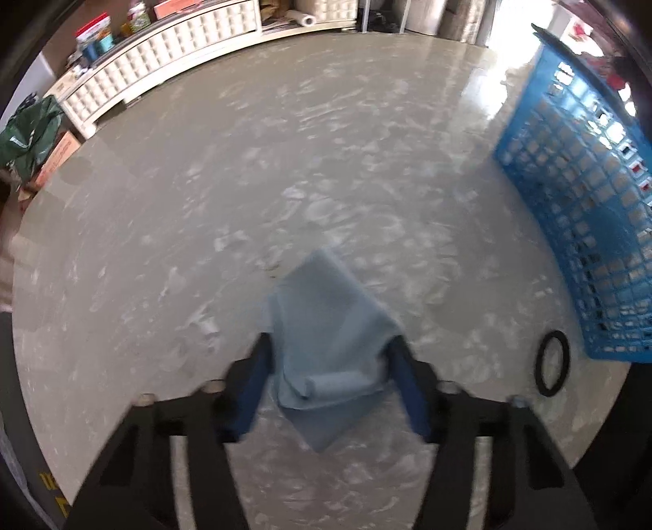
<question>Quick one: depth of the spot at (248, 252)? Measure in cm. Digits only.</question>
<answer>12.2</answer>
<question>What's the depth to the spot at (430, 128)? Measure in cm. Digits only.</question>
<answer>15.5</answer>
<question>Is the spot at (452, 117) set back farther from the camera than the spot at (512, 256)?</question>
<answer>yes</answer>
<question>Taking 6 centimeters as the threshold, is the spot at (166, 254) beyond it from the camera?</question>
<answer>yes</answer>
